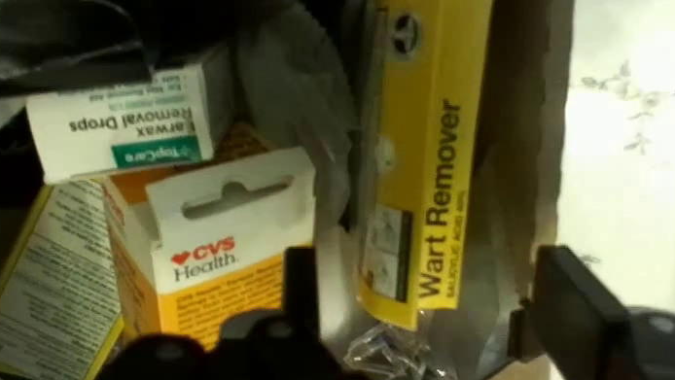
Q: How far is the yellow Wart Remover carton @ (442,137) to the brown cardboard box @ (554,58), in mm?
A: 40
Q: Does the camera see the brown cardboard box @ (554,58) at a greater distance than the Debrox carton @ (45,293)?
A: No.
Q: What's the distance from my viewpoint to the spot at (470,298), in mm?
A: 215
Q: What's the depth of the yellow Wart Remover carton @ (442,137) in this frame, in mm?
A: 162
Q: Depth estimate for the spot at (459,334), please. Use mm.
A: 222
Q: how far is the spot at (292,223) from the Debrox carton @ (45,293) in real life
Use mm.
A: 99
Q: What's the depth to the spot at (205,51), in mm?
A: 185
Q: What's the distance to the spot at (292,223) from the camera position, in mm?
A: 198
